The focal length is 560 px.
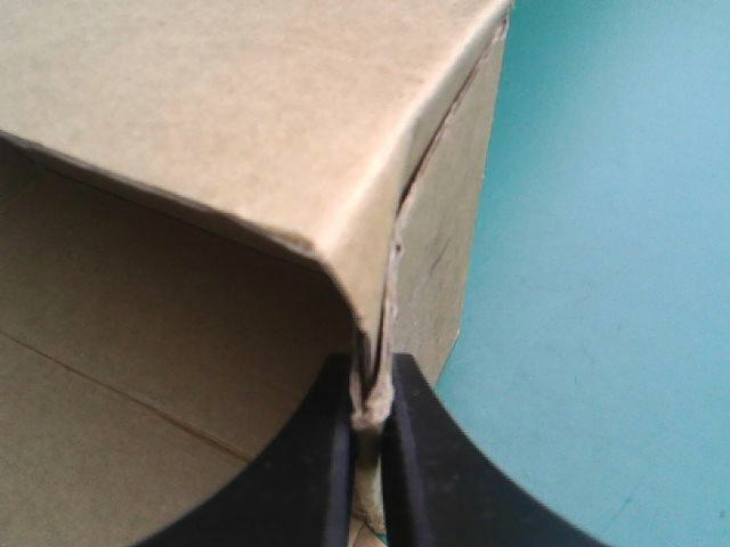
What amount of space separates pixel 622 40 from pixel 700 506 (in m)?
0.307

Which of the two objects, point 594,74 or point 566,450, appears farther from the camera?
point 594,74

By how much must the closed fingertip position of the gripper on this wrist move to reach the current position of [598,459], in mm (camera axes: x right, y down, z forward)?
(102, 62, 128)

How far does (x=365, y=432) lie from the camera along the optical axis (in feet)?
0.317

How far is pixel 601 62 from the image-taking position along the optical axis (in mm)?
392

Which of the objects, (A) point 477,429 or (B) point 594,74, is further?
(B) point 594,74

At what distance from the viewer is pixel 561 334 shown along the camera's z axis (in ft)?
0.929

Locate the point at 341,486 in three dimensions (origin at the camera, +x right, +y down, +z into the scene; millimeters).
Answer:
(-3, 31, 73)

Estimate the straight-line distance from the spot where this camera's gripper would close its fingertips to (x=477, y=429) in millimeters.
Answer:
154

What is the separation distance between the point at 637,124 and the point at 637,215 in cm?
7.3

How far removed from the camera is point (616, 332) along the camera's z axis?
0.283 metres

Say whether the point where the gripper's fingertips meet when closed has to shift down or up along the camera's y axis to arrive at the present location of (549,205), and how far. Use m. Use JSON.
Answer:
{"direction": "up", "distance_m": 0.056}

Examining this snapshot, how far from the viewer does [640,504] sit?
0.240 m

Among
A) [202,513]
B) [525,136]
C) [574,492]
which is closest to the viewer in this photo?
[202,513]

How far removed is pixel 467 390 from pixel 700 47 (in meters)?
0.306

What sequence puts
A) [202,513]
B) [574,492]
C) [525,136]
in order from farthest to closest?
[525,136] → [574,492] → [202,513]

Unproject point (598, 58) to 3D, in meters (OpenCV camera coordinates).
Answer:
(0.162, -0.131, 0.393)

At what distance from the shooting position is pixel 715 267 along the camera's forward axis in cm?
30.0

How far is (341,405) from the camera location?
3.73 inches

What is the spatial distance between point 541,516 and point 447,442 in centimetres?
2.0

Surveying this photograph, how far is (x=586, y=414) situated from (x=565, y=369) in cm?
2.2

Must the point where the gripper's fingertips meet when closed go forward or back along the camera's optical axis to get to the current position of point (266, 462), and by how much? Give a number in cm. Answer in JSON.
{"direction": "back", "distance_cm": 4.4}

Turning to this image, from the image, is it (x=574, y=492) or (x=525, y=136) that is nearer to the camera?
(x=574, y=492)

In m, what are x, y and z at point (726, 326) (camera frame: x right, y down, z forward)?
(0.179, 0.039, 0.282)

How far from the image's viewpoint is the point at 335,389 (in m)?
0.101

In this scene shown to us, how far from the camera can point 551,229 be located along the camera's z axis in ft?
1.041

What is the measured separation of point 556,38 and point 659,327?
22.7 centimetres
